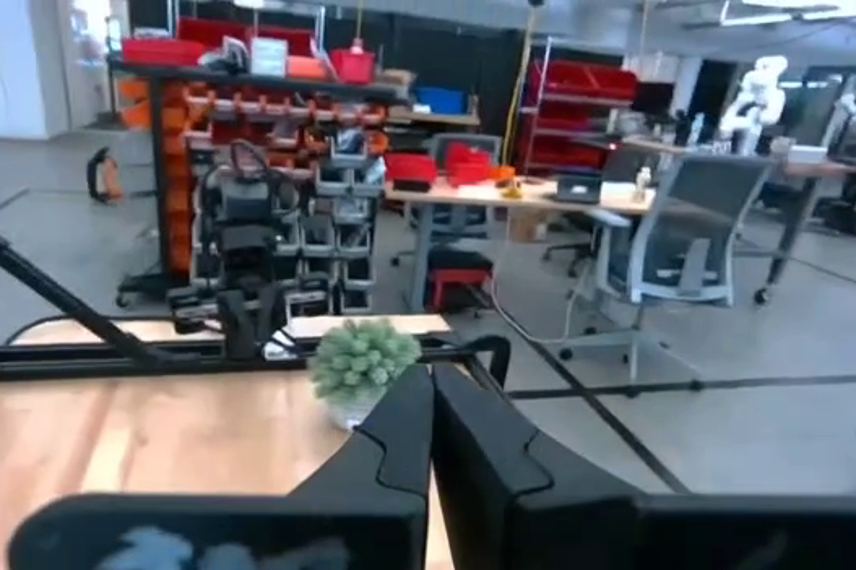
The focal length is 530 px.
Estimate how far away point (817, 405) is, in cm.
236.7
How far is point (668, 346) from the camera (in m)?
2.682
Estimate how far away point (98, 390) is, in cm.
71.7
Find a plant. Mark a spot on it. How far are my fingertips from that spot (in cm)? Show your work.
Where the fingertips would meet: at (427, 383), depth: about 10.9 cm
Plant: at (364, 354), depth: about 63.6 cm
Forward = object depth - fingertip depth = 63.6 - 10.9 = 52.7 cm
Right of the fingertips: about -2.4 cm
Down from the fingertips: about 5.5 cm
Distance = sqrt(forward^2 + right^2 + down^2) = sqrt(52.7^2 + (-2.4)^2 + 5.5^2) = 53.0 cm
